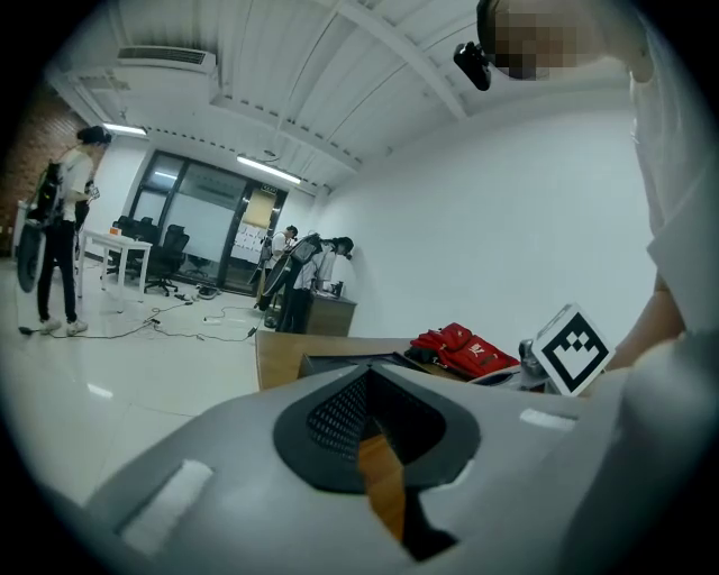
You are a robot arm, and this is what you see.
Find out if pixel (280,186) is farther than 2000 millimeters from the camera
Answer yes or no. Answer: yes
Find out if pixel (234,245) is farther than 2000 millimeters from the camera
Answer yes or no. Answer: yes
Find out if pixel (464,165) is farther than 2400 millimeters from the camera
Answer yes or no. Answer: no
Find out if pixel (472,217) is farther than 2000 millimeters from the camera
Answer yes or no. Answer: no
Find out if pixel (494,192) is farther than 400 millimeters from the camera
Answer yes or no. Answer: yes
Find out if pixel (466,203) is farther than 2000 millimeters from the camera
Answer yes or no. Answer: no
